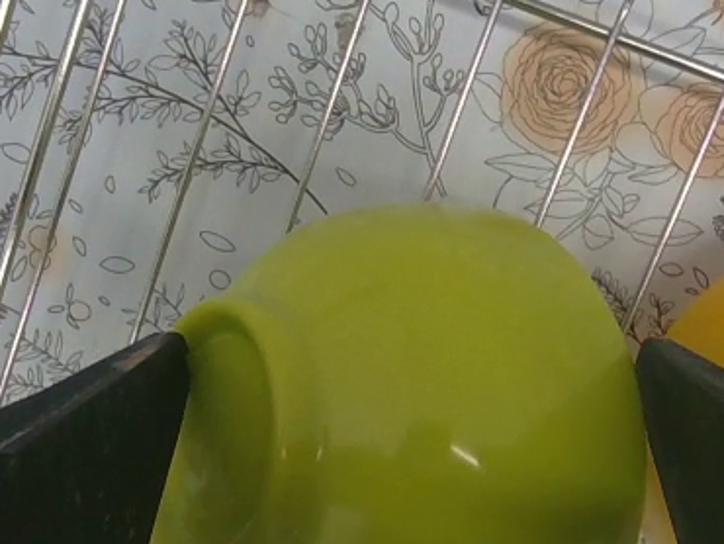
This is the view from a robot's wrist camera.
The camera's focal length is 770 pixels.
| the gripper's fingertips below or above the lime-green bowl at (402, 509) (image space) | above |
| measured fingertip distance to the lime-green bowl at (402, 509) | 1.4 inches |
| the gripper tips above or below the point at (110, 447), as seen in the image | above |
